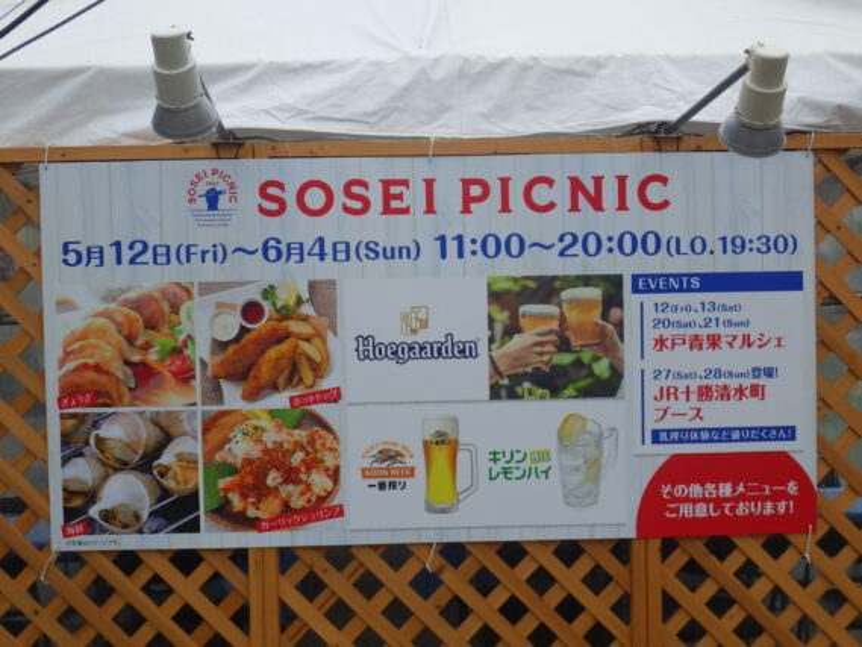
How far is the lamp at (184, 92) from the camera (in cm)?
198.0
